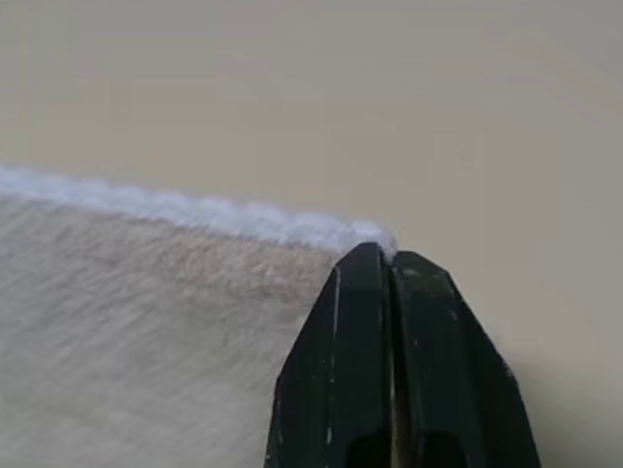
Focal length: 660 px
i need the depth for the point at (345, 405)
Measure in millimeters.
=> It's 85 mm away.
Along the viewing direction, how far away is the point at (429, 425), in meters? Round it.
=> Roughly 0.08 m.
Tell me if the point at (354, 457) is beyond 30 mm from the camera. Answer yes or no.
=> Yes
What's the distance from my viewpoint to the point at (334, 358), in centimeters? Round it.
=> Maybe 9 cm.
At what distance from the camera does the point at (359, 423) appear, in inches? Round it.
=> The camera is 3 in from the point at (359, 423).
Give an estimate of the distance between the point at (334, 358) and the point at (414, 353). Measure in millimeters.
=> 11 mm
